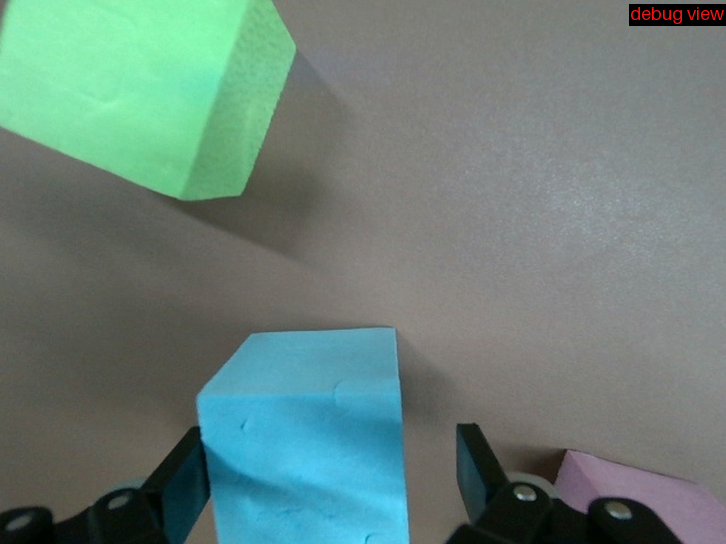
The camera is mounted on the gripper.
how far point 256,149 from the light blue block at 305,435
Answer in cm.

approximately 10.7 centimetres

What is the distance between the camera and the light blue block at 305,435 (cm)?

approximately 12.7 centimetres

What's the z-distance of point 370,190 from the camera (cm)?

approximately 17.5 centimetres

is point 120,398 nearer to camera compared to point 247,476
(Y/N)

N

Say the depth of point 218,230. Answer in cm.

approximately 17.8 centimetres

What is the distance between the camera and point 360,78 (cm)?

approximately 16.7 centimetres

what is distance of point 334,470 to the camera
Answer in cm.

approximately 12.8 centimetres

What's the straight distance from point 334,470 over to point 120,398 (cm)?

approximately 11.8 centimetres

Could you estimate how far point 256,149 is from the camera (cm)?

approximately 16.9 centimetres

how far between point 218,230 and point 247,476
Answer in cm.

approximately 9.5 centimetres

